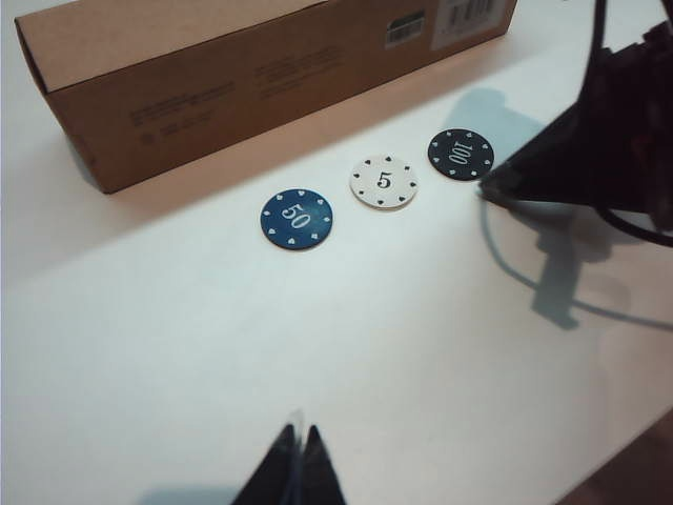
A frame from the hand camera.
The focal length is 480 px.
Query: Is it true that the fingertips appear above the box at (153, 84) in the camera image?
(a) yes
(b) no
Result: b
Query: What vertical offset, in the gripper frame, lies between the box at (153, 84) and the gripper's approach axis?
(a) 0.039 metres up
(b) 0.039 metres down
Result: a
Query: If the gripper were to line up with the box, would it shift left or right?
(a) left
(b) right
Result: a
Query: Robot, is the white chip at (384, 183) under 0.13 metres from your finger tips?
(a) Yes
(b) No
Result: b
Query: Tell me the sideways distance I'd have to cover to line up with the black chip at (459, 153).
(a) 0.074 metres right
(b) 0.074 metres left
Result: a
